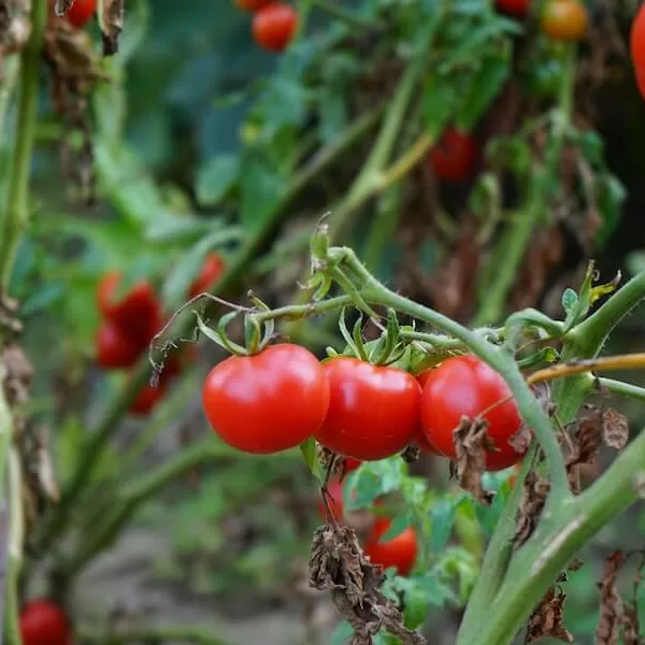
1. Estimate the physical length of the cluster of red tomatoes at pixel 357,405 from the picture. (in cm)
11.1 cm or so.
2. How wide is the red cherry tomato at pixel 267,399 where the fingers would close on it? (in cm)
Something like 4.3 cm.
